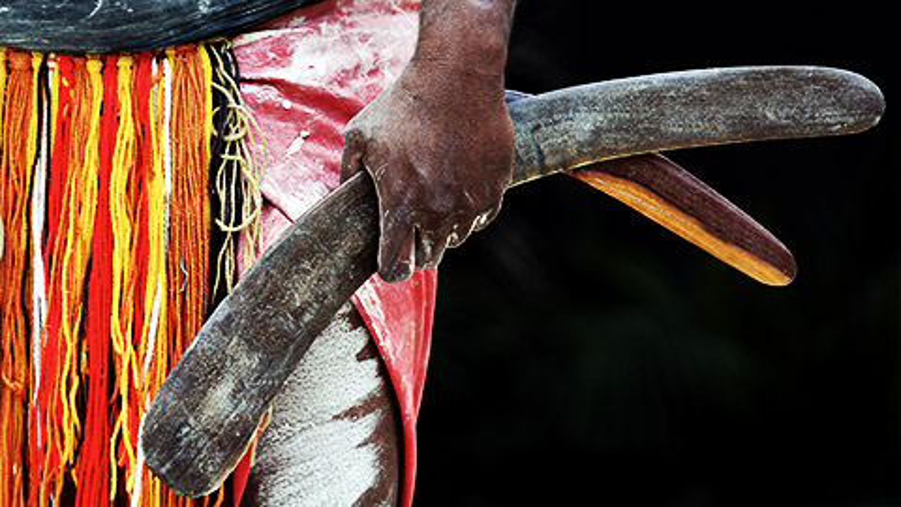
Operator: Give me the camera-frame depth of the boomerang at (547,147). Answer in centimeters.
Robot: 146.5 centimeters.
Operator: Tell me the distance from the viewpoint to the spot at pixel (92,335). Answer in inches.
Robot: 57.6 inches.
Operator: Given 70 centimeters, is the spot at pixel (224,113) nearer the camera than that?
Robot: No.
